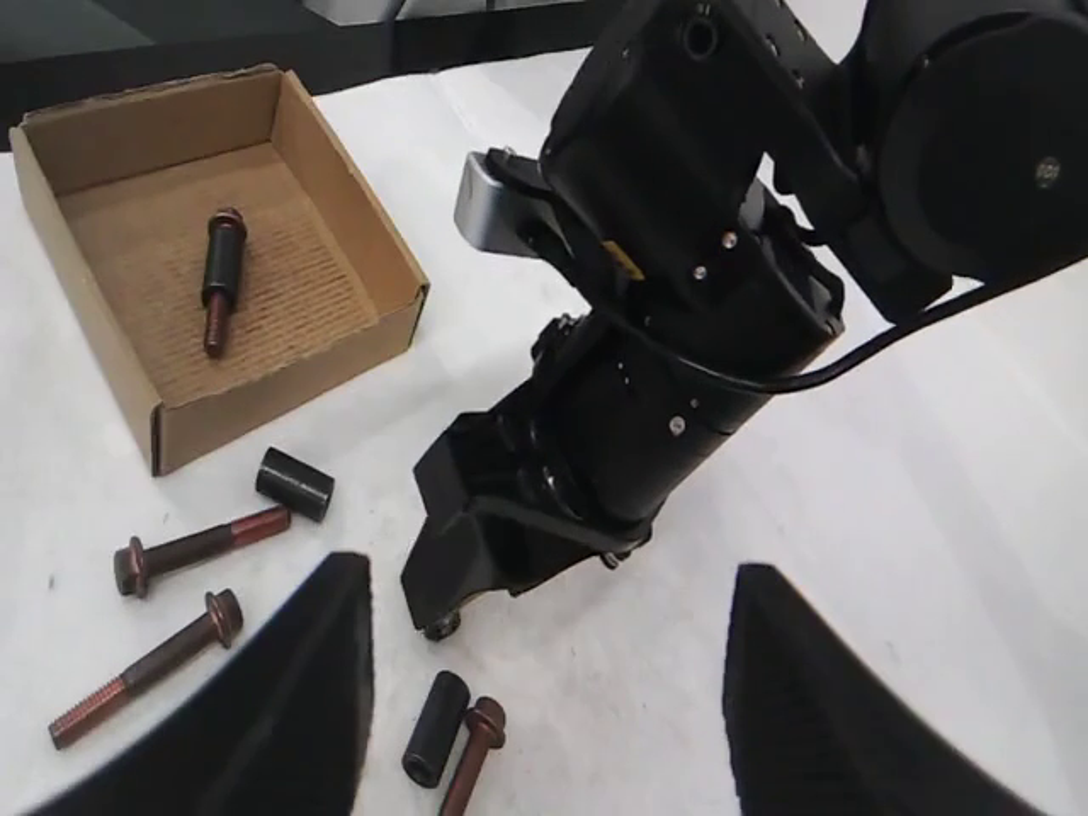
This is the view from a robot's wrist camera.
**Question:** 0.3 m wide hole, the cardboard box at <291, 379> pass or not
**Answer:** yes

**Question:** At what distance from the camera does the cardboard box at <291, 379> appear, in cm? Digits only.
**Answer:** 35.7

